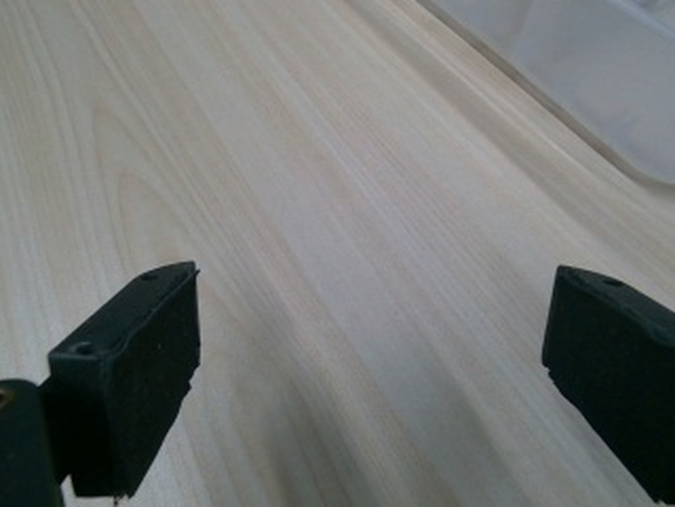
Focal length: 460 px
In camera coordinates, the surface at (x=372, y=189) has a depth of 16 centimeters.
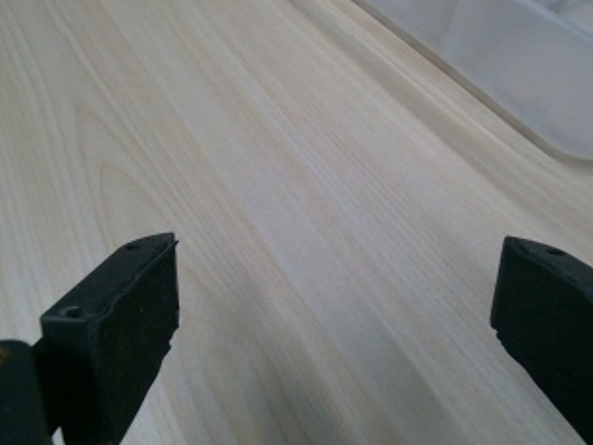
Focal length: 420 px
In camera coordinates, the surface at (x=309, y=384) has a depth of 13 centimeters.
